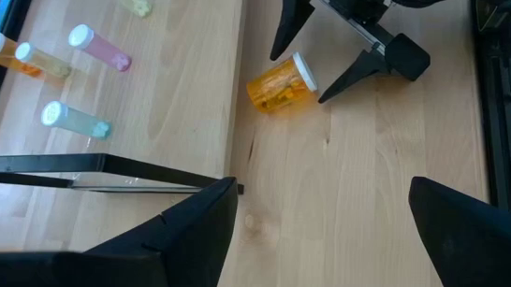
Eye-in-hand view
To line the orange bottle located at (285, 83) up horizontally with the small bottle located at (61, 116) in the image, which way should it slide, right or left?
left
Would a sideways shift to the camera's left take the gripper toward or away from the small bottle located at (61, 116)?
toward
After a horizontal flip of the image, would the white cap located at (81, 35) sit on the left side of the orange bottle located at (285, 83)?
no
